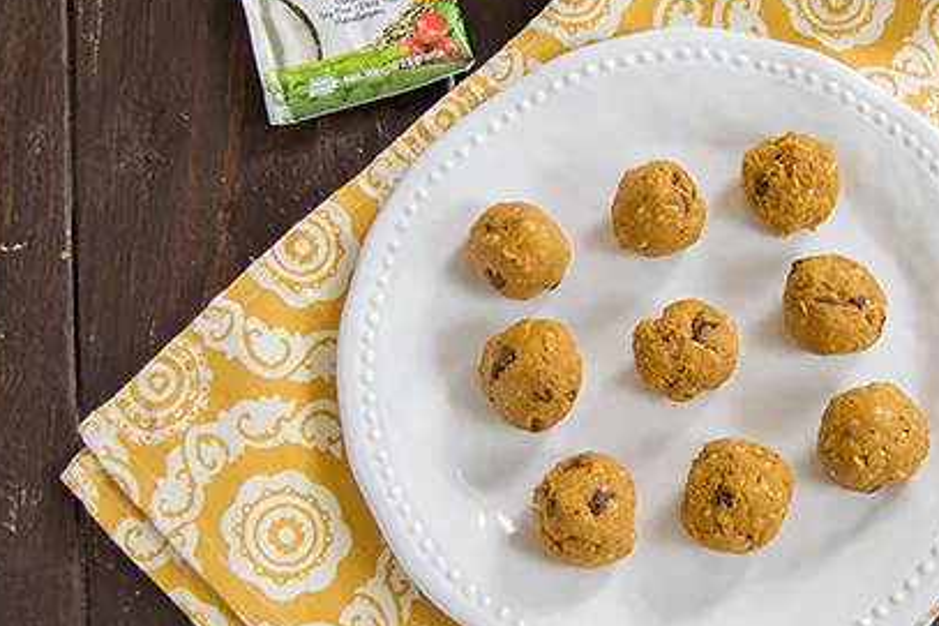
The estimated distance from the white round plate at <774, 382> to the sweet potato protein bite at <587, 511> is 8.9 cm.
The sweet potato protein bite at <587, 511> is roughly 3.9 cm across.
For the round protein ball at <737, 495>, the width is 4.0 cm.
